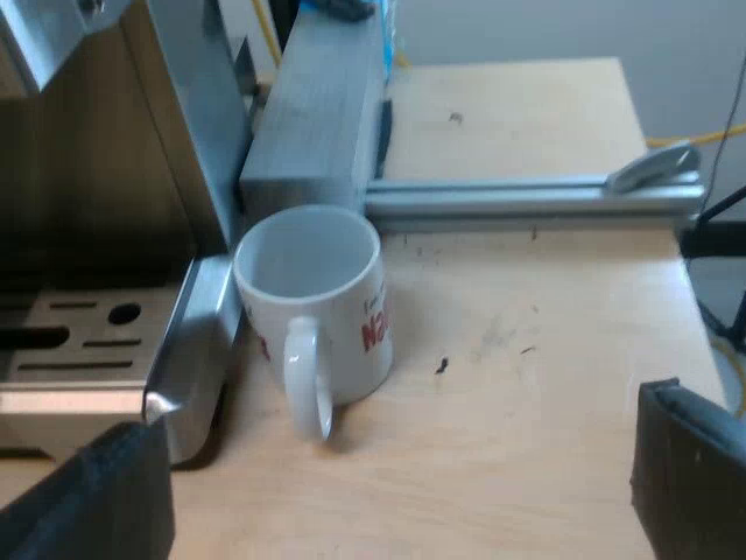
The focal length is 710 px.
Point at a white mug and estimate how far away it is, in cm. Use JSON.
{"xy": [316, 302], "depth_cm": 36.6}
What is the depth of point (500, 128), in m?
0.64
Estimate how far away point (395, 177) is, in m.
0.60
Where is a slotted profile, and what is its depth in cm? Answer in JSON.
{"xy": [526, 200], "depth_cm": 52.0}
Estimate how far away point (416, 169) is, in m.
0.60
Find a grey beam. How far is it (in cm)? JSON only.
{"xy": [316, 117], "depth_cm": 52.6}
